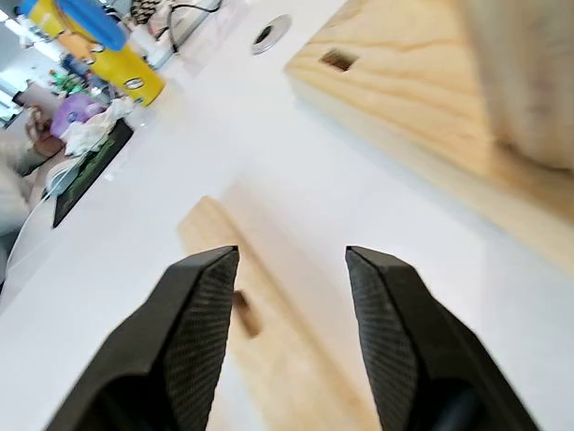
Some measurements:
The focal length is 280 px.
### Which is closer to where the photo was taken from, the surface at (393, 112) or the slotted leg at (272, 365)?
the slotted leg at (272, 365)

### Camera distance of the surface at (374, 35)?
17.9 cm

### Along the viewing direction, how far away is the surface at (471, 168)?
10.4 cm

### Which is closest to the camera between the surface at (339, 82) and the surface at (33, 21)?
the surface at (339, 82)

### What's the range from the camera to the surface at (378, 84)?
15.2 cm

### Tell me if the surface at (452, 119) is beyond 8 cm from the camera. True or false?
true

